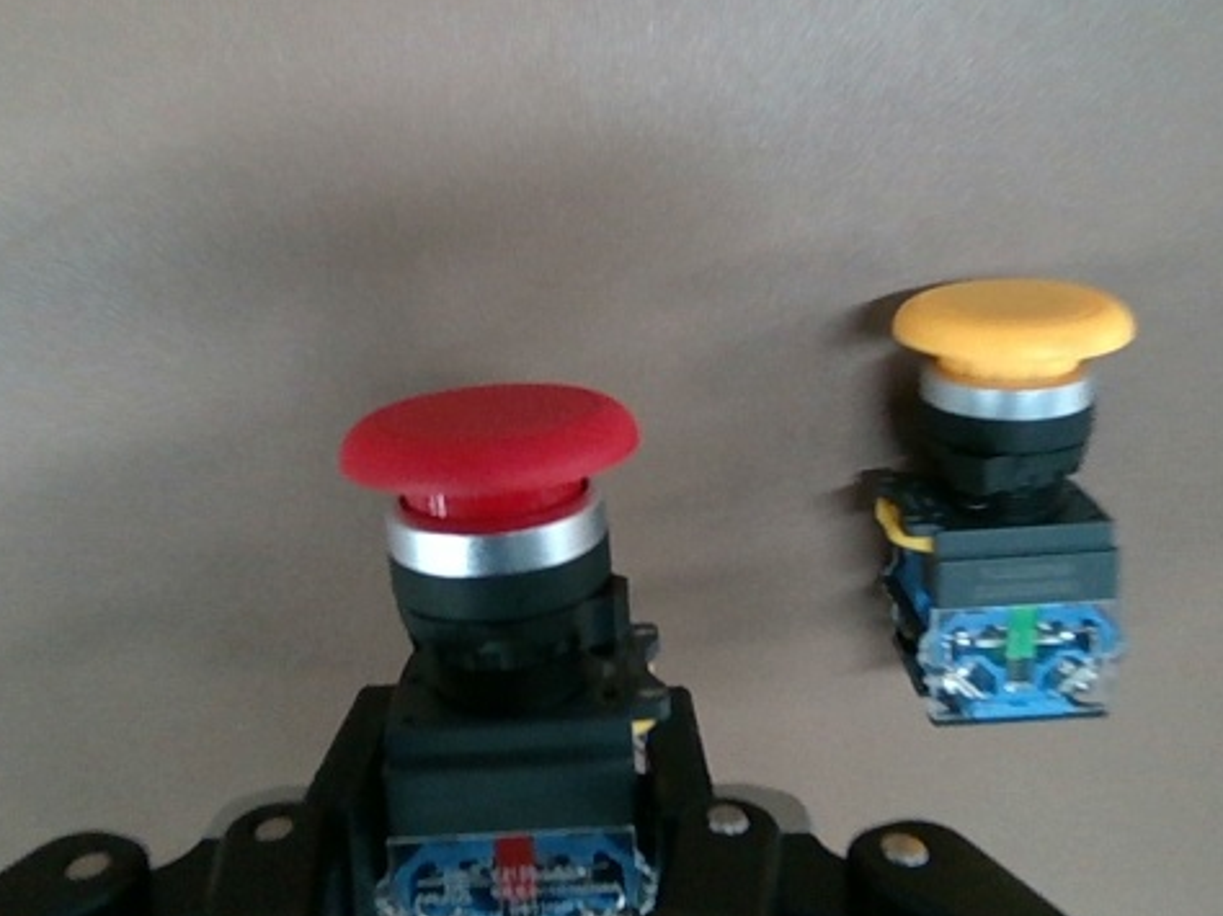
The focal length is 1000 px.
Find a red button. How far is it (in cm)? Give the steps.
Pixel: (488, 455)
Edge pixels: (341, 458), (625, 458)
Size in pixels = 625 - 341 = 284 px
True size ≈ 3.6 cm
Depth = focal length * true size / size in pixels = 1000 * 3.6 / 284 = 12.7 cm
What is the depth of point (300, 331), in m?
0.20
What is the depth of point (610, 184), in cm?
18.7
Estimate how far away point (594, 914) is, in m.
0.13
